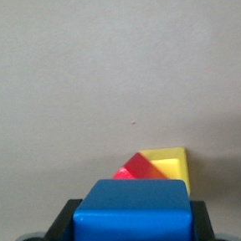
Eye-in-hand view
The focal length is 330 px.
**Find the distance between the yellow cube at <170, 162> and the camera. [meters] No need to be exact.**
0.30 m.

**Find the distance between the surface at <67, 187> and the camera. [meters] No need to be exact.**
0.37 m.

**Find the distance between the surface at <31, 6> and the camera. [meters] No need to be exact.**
0.35 m.

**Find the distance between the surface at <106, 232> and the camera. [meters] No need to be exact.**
0.13 m.

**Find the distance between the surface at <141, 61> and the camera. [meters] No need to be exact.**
0.33 m.

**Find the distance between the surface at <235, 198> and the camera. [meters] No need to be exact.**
0.32 m.

